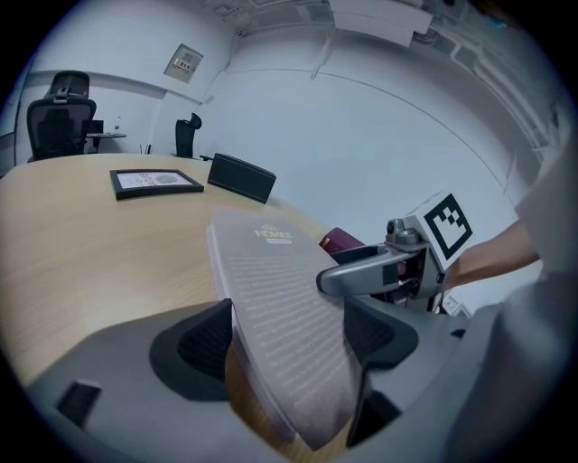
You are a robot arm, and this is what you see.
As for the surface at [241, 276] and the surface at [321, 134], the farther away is the surface at [321, 134].
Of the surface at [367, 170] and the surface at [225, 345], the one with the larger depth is the surface at [367, 170].
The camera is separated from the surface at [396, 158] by 98 cm.
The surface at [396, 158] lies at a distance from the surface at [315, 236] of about 130 cm.
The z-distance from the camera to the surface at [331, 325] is 9 cm.
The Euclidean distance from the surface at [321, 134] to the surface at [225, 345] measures 159 cm.
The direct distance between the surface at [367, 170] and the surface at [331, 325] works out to 141 cm.
